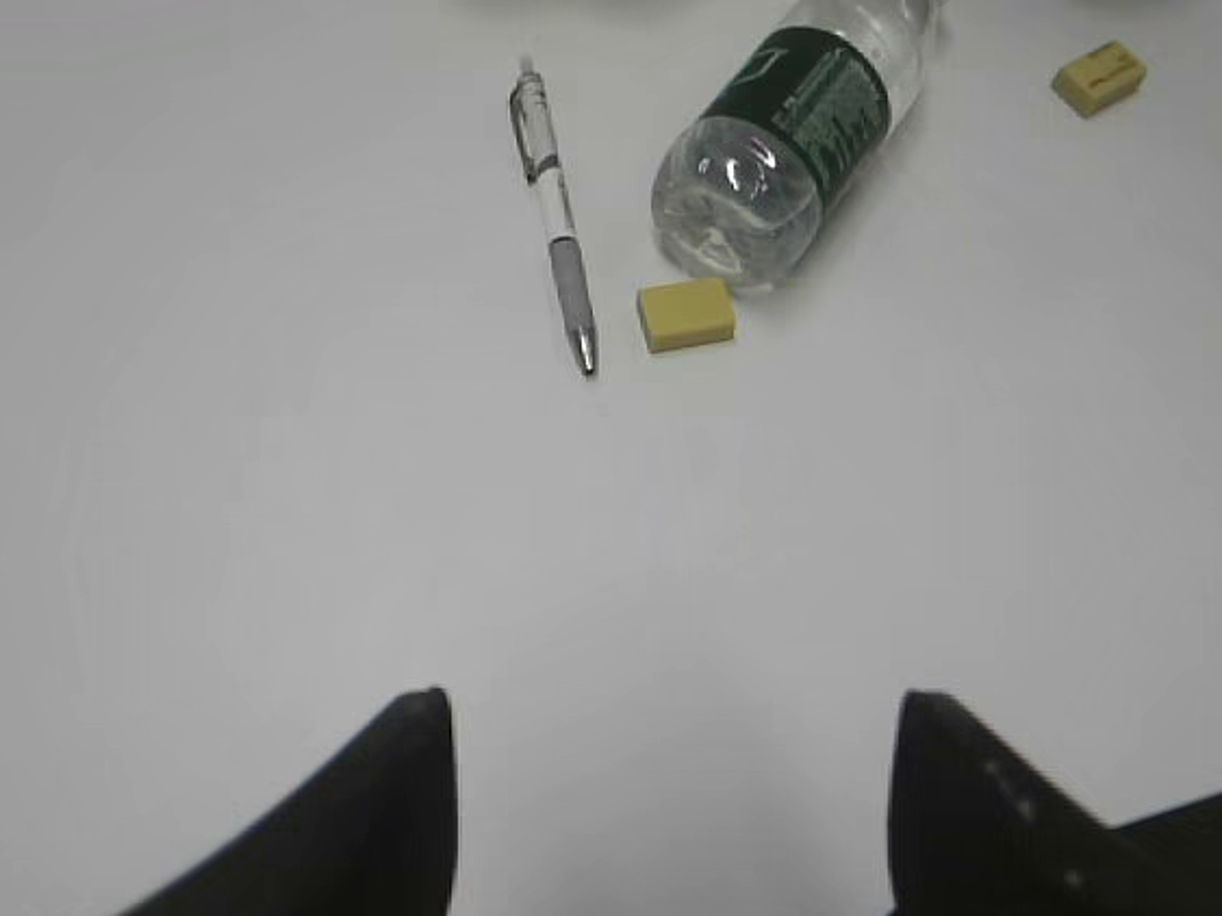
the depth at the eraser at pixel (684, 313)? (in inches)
14.9
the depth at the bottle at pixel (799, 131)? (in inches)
14.1
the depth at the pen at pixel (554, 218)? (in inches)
15.5
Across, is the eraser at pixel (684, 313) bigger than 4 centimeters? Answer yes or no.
no
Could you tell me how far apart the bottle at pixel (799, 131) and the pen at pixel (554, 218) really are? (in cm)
9.4
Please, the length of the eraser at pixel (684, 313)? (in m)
0.034
